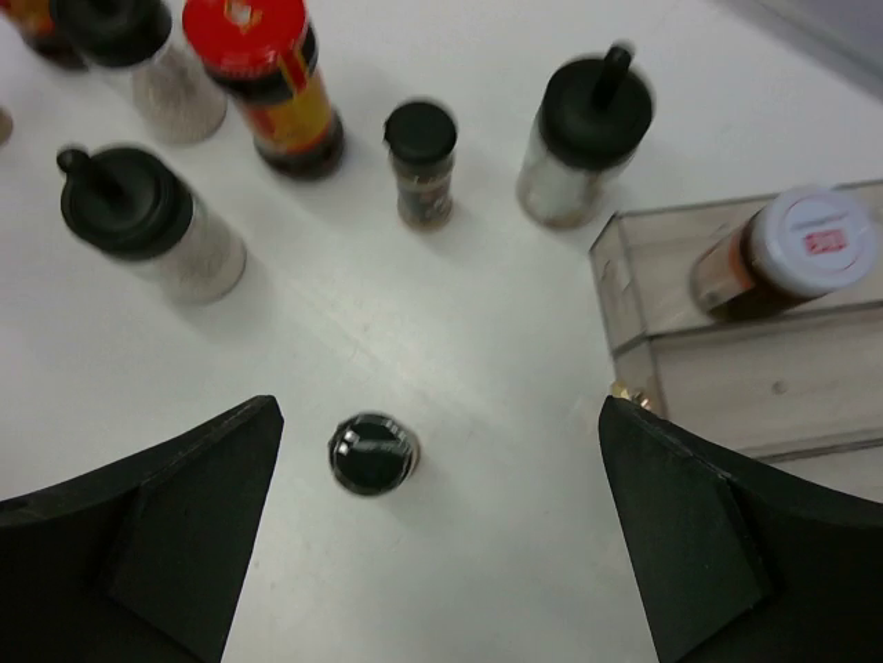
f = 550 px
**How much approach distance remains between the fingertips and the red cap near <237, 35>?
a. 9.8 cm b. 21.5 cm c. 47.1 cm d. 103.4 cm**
b

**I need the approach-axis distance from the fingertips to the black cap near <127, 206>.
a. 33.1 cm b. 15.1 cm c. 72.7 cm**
b

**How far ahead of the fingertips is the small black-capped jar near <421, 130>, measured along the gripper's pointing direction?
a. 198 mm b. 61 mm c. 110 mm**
a

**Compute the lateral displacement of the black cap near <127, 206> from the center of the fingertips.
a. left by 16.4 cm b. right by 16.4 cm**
a

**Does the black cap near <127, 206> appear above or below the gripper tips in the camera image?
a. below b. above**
b

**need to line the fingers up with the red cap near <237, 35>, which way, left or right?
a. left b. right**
a

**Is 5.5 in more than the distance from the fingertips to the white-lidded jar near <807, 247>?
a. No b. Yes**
a

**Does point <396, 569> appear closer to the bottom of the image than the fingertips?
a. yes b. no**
a

